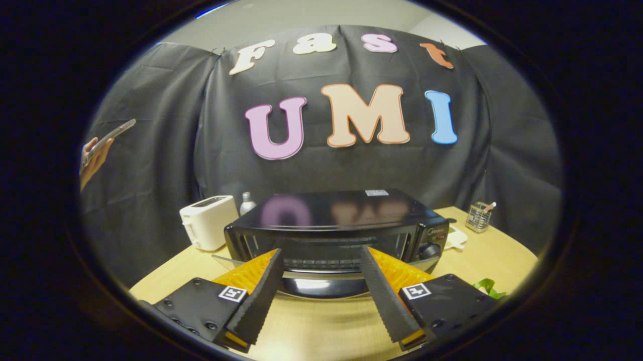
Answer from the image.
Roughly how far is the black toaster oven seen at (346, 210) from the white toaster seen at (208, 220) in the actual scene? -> 44.4 centimeters
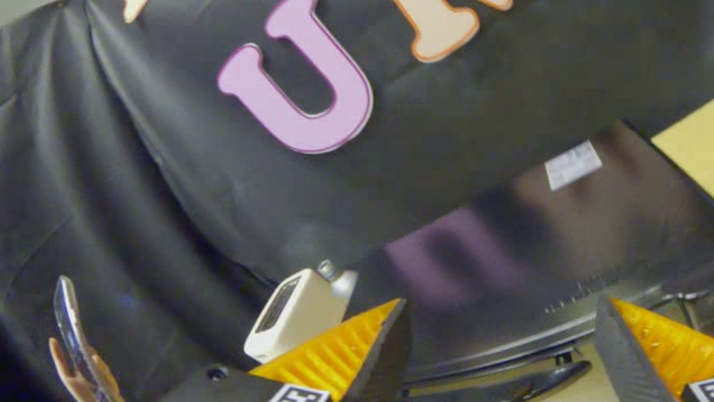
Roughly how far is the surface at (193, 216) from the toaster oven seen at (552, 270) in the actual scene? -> 91.6 centimeters
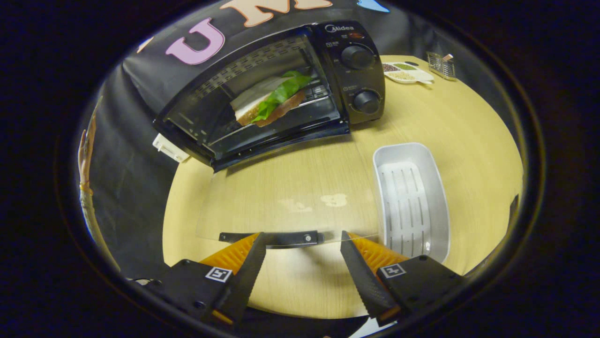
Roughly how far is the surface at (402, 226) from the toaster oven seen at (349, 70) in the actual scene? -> 20.7 centimeters
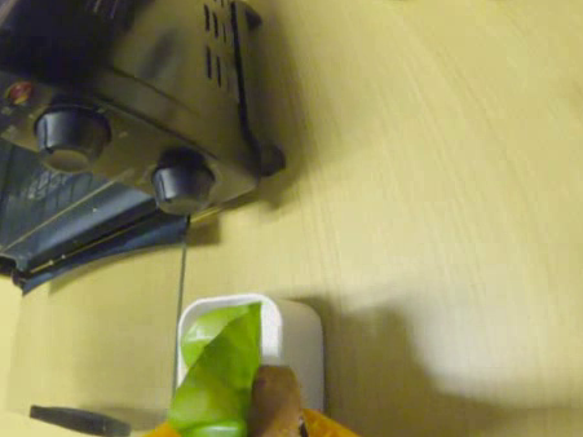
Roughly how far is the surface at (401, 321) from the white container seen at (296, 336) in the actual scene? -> 5.9 centimeters
